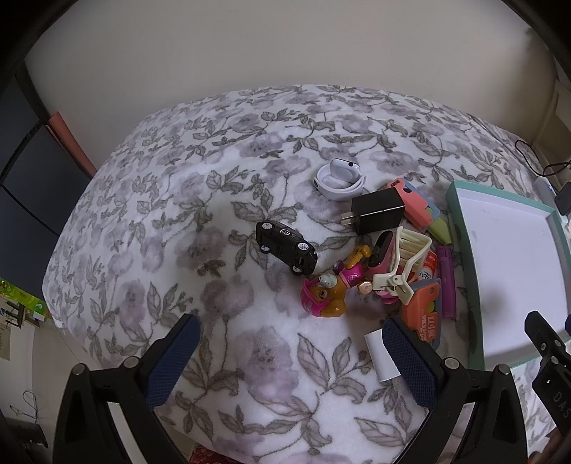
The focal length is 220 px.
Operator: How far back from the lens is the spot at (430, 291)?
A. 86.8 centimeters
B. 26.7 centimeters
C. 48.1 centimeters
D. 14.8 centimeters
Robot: D. 14.8 centimeters
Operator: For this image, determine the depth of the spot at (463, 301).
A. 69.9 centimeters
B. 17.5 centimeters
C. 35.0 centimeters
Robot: B. 17.5 centimeters
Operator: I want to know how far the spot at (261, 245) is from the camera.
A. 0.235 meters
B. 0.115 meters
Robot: A. 0.235 meters
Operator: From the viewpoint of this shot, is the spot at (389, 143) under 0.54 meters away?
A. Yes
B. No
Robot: A. Yes
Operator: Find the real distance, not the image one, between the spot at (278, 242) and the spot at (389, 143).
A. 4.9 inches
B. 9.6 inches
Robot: B. 9.6 inches
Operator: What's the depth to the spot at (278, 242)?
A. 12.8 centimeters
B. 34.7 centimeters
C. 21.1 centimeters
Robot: C. 21.1 centimeters
